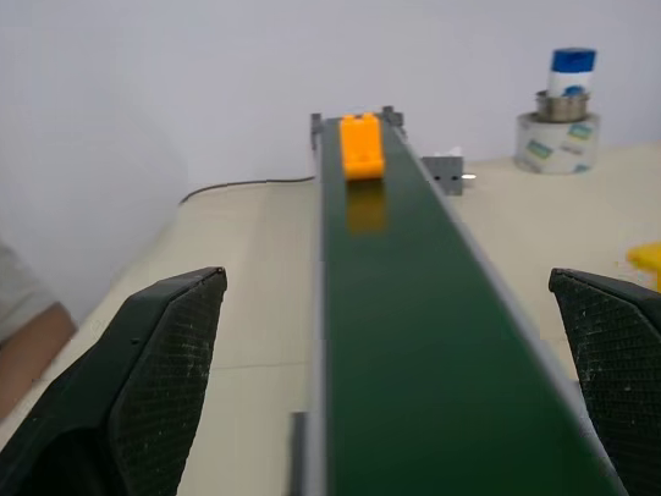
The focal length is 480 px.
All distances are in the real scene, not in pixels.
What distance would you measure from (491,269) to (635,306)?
0.153 metres

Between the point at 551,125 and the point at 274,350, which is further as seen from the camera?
the point at 551,125

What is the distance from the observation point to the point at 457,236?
0.256m

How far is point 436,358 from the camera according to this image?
162 mm

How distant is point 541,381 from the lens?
0.483 feet

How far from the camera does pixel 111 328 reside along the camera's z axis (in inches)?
2.89

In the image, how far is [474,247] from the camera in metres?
0.245

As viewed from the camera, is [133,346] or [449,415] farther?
[449,415]

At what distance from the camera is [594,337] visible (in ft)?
0.286

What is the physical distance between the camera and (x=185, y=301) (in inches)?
3.27

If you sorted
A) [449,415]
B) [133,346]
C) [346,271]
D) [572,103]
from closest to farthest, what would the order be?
[133,346] < [449,415] < [346,271] < [572,103]

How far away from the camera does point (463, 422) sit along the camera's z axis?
0.135 metres

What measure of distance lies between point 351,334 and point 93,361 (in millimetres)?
125

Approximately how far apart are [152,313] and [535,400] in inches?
4.51

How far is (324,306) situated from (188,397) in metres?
0.129

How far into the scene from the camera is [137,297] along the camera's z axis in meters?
0.081

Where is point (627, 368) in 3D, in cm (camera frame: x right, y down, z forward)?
(4.8, 1.9, 7.6)

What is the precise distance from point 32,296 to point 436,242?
0.618 m

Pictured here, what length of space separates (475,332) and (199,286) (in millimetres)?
115

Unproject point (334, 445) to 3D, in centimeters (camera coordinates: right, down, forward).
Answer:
(0.1, 5.5, 13.4)

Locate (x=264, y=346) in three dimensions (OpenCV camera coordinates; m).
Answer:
(-0.044, 0.066, 0.324)

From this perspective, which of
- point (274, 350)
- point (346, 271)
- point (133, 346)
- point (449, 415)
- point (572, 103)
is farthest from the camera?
point (572, 103)

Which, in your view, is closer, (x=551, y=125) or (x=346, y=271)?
(x=346, y=271)
